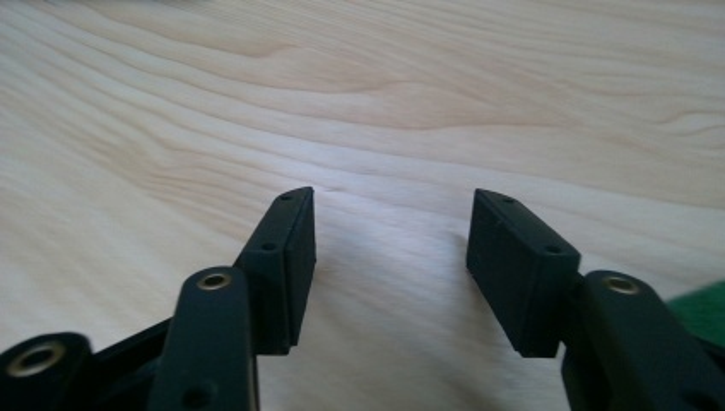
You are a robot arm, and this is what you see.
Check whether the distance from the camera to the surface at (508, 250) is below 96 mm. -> Yes.
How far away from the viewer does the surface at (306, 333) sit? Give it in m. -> Roughly 0.103 m from the viewpoint.
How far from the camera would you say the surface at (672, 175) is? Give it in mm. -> Its depth is about 118 mm.
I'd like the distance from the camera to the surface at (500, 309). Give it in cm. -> Somewhere near 8.0 cm.
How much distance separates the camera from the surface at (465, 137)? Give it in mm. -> That's 131 mm.
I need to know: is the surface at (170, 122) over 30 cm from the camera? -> No.
